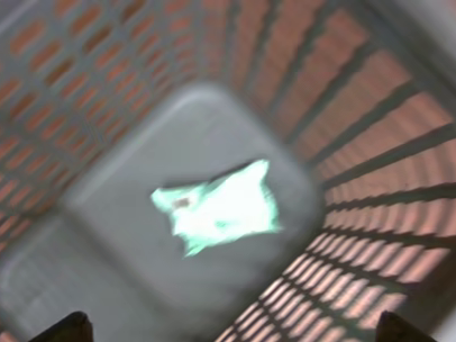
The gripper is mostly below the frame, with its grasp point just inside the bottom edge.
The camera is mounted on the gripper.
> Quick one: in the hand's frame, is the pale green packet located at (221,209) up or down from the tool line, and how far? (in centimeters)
Down 11.7 cm.
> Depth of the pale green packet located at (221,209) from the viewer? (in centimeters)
Approximately 41.5 cm.
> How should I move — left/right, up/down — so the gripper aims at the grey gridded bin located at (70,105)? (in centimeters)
Left 12.5 cm, then up 1.5 cm.
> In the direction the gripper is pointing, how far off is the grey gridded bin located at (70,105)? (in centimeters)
Approximately 22.4 cm.
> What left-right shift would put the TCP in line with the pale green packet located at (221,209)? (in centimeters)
Left 0.6 cm.
